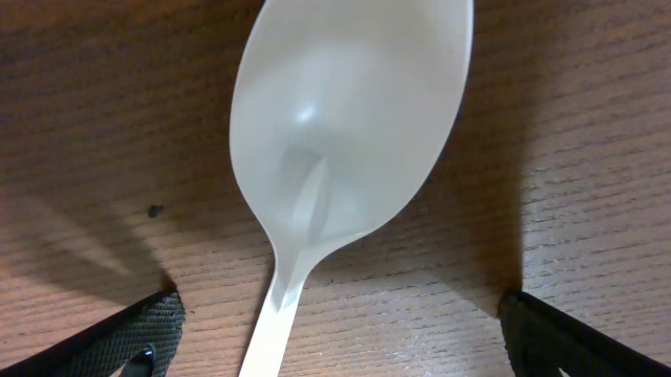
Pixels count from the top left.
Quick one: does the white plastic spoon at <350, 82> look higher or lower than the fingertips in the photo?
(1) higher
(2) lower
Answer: 1
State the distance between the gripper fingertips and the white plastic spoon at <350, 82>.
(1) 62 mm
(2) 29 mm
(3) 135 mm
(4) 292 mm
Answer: 1
